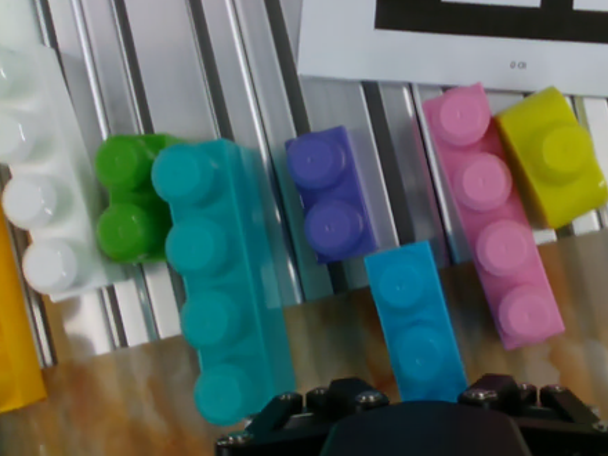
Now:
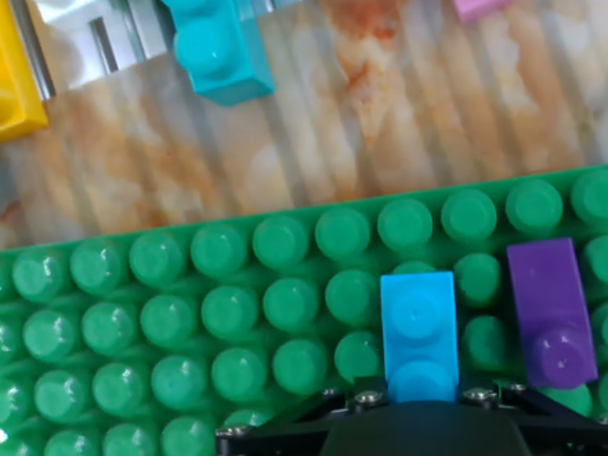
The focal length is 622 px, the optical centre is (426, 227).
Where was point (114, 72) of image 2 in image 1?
[123, 348]
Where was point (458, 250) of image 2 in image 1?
out of view
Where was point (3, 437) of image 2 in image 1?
out of view
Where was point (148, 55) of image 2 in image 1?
[162, 335]
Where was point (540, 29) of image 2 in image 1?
[584, 358]
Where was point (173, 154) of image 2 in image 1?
[178, 443]
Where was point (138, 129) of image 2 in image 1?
[144, 412]
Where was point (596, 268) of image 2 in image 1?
out of view
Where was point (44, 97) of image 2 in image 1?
[45, 364]
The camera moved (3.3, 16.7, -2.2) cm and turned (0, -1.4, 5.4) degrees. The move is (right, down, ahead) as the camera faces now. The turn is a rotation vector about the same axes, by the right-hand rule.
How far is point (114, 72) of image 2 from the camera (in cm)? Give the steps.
Match in image 1: (123, 348)
Lens distortion: small
Without the rotation = (123, 348) rotated by (0, 1.4, -5.4) degrees = (154, 374)
Parallax in y = 374 - 72 = 302 px
Pixels from centre = 374 - 227 = 147 px
Depth = (focal length * move down - pixels from centre * move ahead) / parallax = (622 * 16.7 - 147 * (-2.2)) / 302 = (10387.4 - (-323.4)) / 302 = 10710.8 / 302 = 35.5 cm
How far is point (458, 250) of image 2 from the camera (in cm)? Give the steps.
Match in image 1: out of view, so can't triangulate
Depth by eye ~ 31.7 cm
